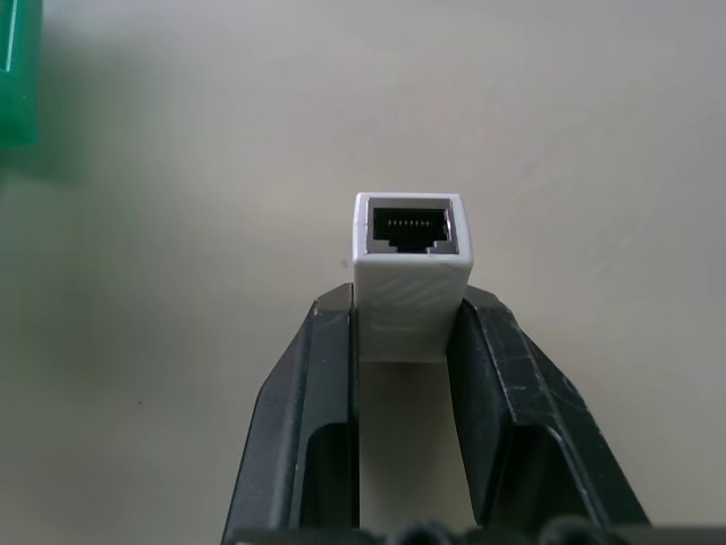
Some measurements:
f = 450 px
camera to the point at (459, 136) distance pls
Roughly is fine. From the viewpoint of this photo, the point at (459, 136) is 14 cm away.
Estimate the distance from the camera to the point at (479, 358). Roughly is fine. The depth of the point at (479, 358) is 7 cm.
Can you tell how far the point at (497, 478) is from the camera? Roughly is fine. Along the camera's viewing axis, the point at (497, 478) is 6 cm out.
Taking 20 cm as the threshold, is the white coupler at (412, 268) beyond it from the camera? No.
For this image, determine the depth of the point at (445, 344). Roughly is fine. The estimated depth of the point at (445, 344) from the camera is 9 cm.
